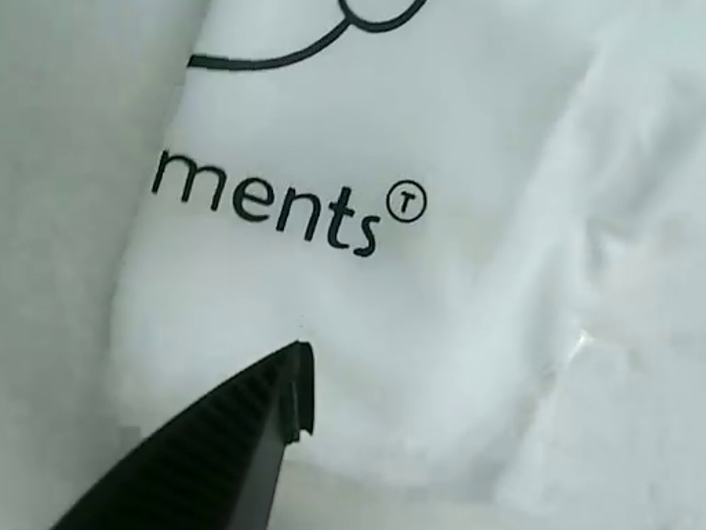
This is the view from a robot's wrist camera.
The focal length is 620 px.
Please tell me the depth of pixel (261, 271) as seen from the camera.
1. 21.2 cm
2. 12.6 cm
1
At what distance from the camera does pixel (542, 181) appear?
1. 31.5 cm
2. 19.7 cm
2
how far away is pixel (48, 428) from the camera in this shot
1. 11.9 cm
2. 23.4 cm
2
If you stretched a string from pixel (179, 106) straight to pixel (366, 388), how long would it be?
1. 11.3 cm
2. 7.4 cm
1
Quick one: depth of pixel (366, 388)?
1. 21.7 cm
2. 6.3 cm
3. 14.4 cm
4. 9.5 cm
1
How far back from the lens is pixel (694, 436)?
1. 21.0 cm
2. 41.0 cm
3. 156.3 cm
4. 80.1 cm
1
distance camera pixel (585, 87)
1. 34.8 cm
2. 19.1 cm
2
